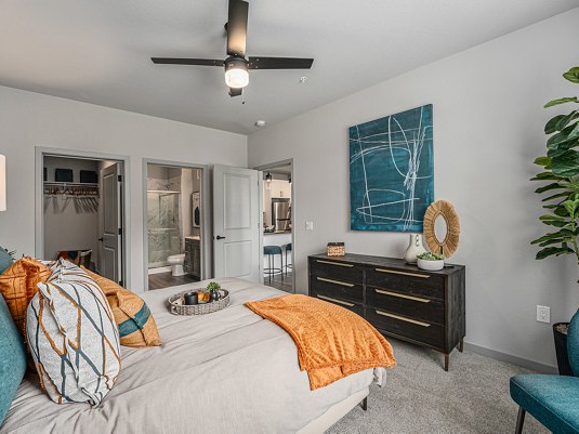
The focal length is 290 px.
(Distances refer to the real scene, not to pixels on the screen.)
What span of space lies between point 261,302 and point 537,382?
152 centimetres

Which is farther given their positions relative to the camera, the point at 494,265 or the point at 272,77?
the point at 272,77

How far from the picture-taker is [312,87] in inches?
133

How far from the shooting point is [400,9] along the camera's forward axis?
6.99 ft

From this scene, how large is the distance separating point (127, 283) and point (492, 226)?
4.36 metres

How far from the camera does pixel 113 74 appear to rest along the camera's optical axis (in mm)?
2942

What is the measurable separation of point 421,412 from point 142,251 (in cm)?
380

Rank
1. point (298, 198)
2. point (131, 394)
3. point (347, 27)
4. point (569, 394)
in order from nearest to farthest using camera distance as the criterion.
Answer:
point (131, 394) < point (569, 394) < point (347, 27) < point (298, 198)

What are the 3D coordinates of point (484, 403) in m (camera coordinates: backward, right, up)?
(-2.00, 1.32, -1.26)

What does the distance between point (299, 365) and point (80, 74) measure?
349cm

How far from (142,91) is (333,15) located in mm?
2399

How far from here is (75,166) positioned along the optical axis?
5368 mm

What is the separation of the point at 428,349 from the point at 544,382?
135 cm

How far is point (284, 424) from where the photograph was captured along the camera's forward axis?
126 centimetres

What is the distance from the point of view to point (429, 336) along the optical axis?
2.47m

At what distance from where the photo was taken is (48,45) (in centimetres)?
242

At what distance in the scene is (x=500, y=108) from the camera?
253 cm

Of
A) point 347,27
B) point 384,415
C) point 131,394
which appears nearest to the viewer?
point 131,394

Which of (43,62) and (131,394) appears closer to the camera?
(131,394)

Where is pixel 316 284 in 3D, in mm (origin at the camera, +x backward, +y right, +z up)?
(-3369, 310, -785)

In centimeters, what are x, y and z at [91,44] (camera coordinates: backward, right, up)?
(-243, -172, 150)

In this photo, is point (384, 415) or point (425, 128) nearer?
point (384, 415)

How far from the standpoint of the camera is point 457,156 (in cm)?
277
